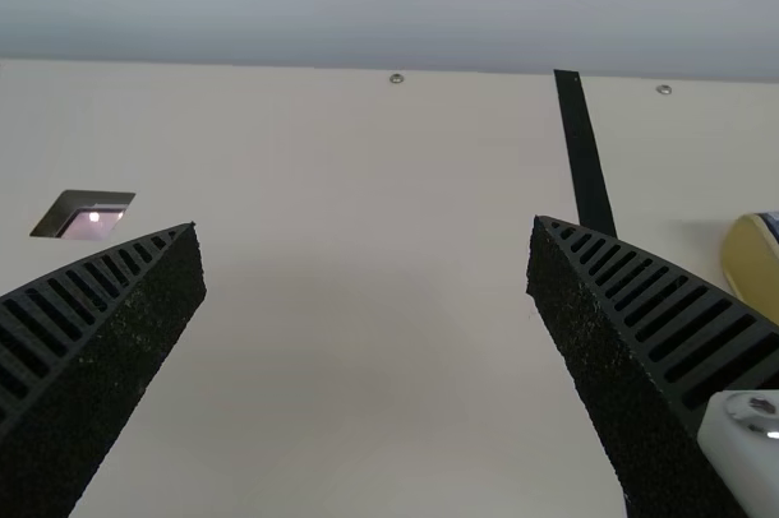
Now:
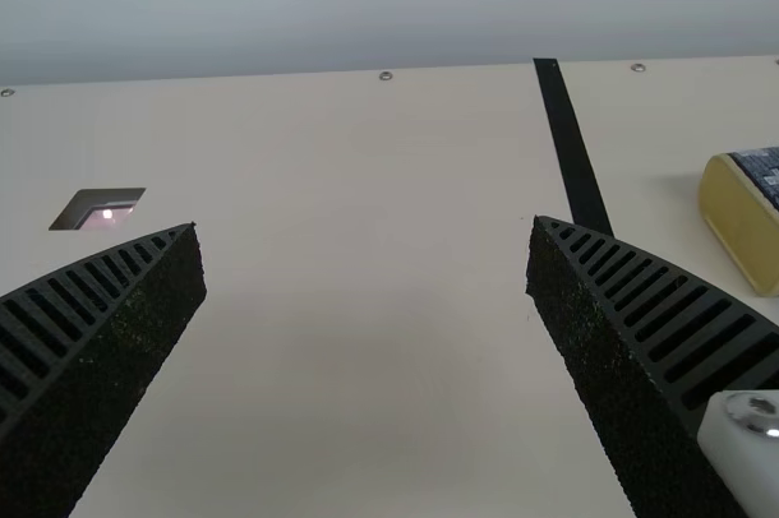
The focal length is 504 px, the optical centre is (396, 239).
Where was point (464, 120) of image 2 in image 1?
[477, 138]
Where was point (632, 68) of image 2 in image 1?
[658, 89]
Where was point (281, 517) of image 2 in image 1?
out of view
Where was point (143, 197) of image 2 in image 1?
[134, 200]
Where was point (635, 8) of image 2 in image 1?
[666, 24]
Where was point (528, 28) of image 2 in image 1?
[550, 37]
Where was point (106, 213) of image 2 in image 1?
[93, 216]
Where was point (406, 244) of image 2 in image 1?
[410, 280]
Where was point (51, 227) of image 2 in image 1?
[32, 233]
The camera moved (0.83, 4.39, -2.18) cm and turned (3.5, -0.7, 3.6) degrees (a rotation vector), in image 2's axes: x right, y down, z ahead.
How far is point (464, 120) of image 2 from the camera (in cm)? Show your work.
Same point in image 1: (477, 138)
Lens distortion: small
Corrected for the turn = (477, 138) rotated by (-3.5, 0.7, -3.6) degrees = (477, 164)
Shift in y = 164 - 120 = 44 px
Pixels from centre = 164 - 239 = -75 px
Depth = (focal length * move down - pixels from centre * move ahead) / shift = (504 * 4.39 - (-75) * (-2.18)) / 44 = (2212.56 - 163.5) / 44 = 2049.06 / 44 = 46.6 cm
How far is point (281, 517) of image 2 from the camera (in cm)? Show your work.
Same point in image 1: out of view, so can't triangulate
Depth: about 23.7 cm
